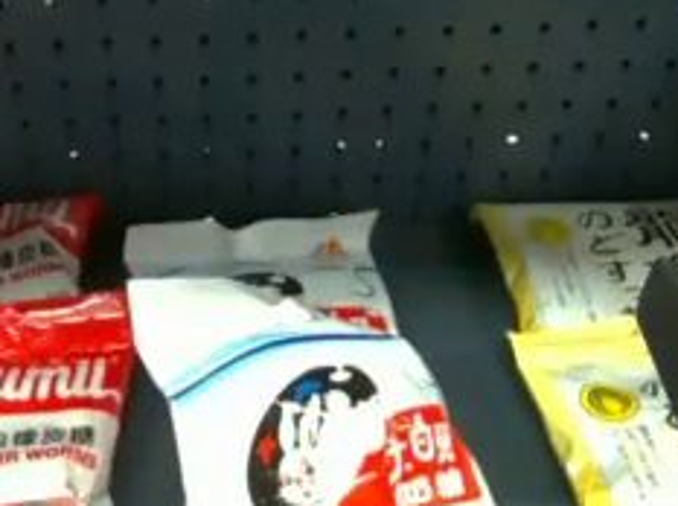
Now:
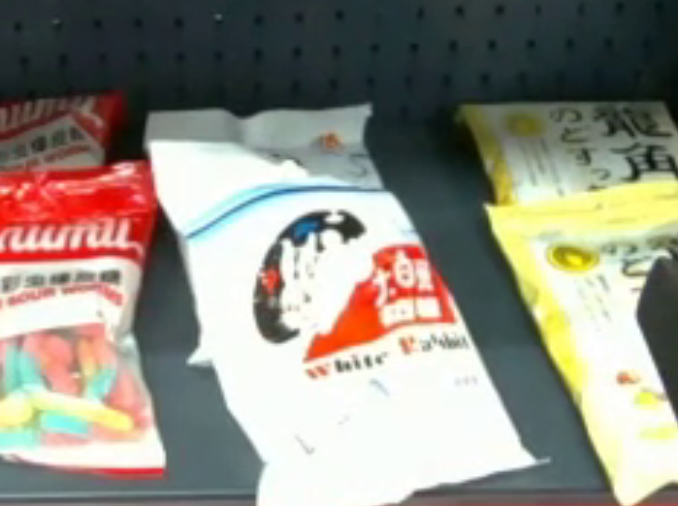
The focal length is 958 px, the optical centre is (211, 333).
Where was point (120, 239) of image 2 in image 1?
[95, 386]
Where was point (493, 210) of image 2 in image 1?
[517, 339]
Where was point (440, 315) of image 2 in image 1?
[464, 491]
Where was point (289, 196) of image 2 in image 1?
[289, 347]
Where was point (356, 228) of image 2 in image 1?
[366, 388]
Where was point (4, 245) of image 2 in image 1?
out of view
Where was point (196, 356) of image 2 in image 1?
out of view
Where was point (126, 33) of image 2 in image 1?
[103, 133]
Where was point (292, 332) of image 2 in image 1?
out of view
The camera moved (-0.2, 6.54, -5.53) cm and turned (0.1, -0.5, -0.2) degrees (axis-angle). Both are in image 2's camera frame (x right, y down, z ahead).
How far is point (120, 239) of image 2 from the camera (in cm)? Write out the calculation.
Match in image 1: (95, 386)
Lens distortion: small
With the camera's turn undone = (95, 386) rotated by (-0.1, 0.5, 0.2) degrees = (103, 387)
Shift in y = 387 - 239 = 148 px
Pixels from centre = 387 - 333 = 54 px
Depth = (focal length * move down - pixels from centre * move ahead) / shift = (958 * 6.54 - 54 * (-5.53)) / 148 = (6265.32 - (-298.62)) / 148 = 6563.94 / 148 = 44.4 cm
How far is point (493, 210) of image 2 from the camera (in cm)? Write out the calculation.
Match in image 1: (517, 339)
Lens distortion: small
With the camera's turn undone = (517, 339) rotated by (-0.1, 0.5, 0.2) degrees = (526, 342)
Shift in y = 342 - 210 = 132 px
Pixels from centre = 342 - 333 = 9 px
Depth = (focal length * move down - pixels from centre * move ahead) / shift = (958 * 6.54 - 9 * (-5.53)) / 132 = (6265.32 - (-49.77)) / 132 = 6315.09 / 132 = 47.8 cm
